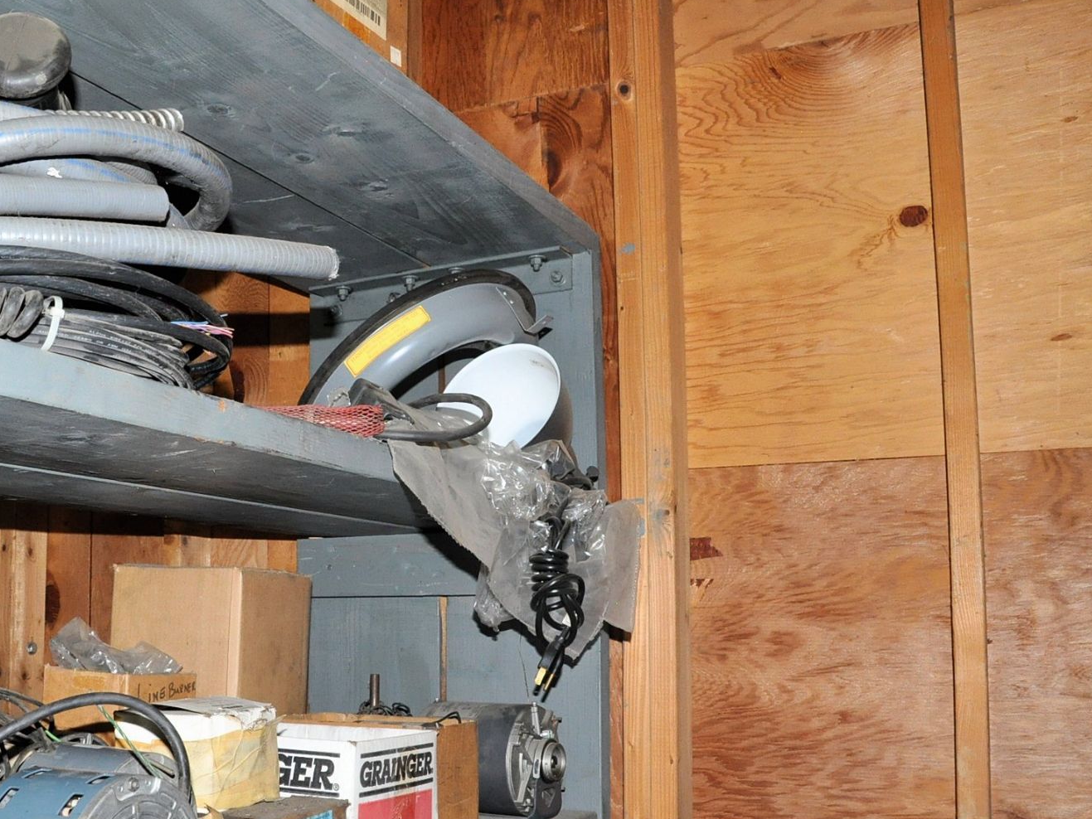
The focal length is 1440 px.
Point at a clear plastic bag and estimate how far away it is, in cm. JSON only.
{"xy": [524, 523], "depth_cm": 161.0}
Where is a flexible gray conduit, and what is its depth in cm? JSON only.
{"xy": [123, 244], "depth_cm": 107.7}
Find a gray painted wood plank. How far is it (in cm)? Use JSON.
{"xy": [98, 428], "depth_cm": 107.2}
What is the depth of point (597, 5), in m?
1.956
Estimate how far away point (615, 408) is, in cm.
187.8
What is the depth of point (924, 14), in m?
1.771
